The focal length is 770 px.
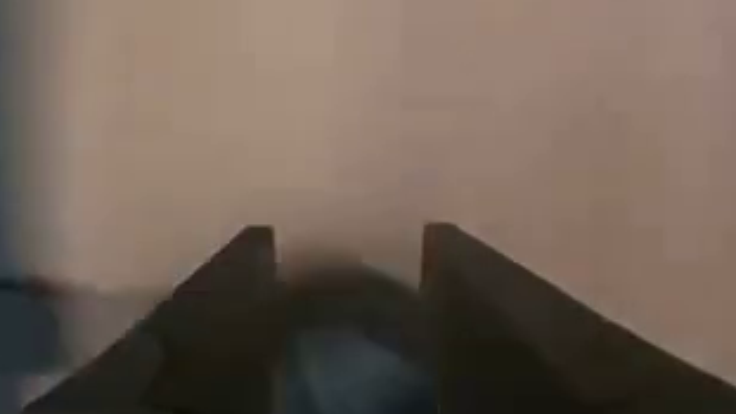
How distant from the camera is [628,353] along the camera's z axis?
0.07 meters

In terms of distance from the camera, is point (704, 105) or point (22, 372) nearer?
point (704, 105)

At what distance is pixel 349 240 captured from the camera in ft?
0.63

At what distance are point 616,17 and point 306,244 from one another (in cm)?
8.9

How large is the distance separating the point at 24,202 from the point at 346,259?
0.10 metres

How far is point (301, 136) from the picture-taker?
0.19 meters

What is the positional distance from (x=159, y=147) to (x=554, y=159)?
0.331 ft

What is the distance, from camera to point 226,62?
0.19 m

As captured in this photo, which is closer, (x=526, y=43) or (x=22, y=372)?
(x=526, y=43)

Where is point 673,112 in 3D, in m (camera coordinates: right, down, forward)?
(0.064, -0.020, 0.169)

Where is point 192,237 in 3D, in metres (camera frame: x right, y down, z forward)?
(-0.047, 0.008, 0.203)

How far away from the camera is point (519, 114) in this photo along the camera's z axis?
177 millimetres

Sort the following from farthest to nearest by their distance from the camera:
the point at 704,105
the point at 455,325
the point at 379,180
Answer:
1. the point at 379,180
2. the point at 704,105
3. the point at 455,325

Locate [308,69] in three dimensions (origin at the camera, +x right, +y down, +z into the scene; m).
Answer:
(-0.015, -0.034, 0.189)

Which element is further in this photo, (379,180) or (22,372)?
(22,372)

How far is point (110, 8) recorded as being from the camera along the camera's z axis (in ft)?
0.66

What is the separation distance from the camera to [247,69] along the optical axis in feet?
0.63

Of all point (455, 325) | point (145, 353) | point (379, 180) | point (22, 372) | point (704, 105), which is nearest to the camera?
point (145, 353)

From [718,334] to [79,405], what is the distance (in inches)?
5.86

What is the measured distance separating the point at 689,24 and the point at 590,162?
0.115 ft

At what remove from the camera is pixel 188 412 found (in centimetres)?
5.8

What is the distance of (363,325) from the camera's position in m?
0.19

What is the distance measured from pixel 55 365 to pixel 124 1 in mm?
107
